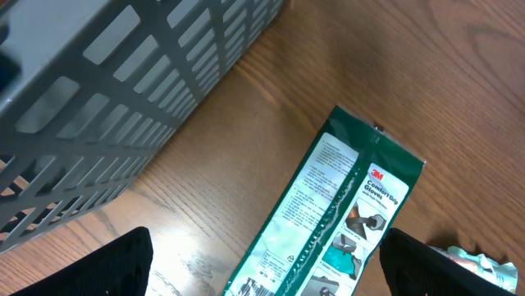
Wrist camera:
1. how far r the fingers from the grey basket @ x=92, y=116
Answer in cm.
10.1
